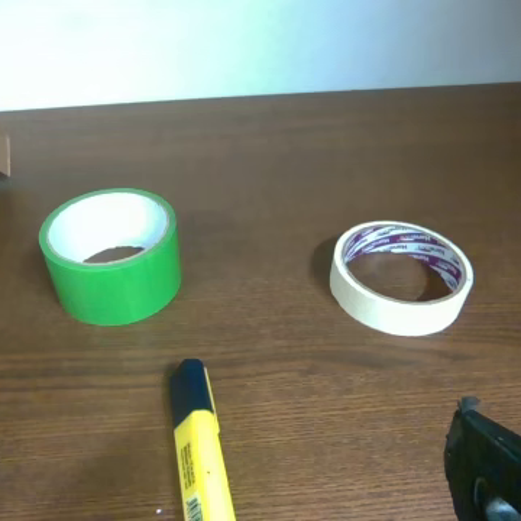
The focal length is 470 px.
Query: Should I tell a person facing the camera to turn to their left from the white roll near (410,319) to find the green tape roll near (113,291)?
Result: no
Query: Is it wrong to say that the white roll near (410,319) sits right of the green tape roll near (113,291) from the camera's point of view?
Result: no
